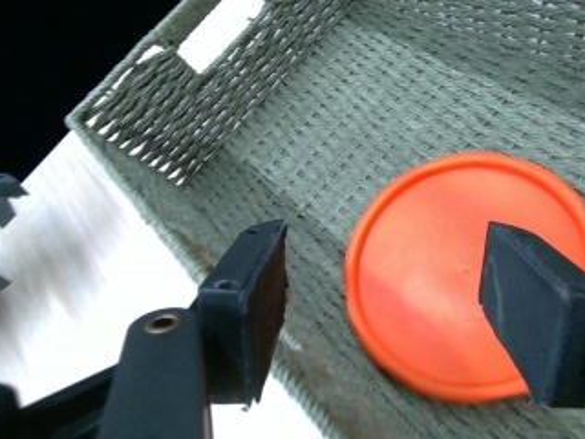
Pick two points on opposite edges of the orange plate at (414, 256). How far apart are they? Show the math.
Real size ~ 15.1 cm
Edges: (389, 374), (547, 170)
Size in pixels = sqrt((547 - 389)**2 + (374 - 170)**2) = 258 px
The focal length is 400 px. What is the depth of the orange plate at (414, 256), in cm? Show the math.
Depth = focal length * real size / size in pixels = 400 * 15.1 / 258 = 23.4 cm
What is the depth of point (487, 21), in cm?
29.1
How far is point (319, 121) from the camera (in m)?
0.341
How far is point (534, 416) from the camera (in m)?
0.211
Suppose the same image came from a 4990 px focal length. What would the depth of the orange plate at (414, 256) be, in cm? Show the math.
Depth = focal length * real size / size in pixels = 4990 * 15.1 / 258 = 292.1 cm
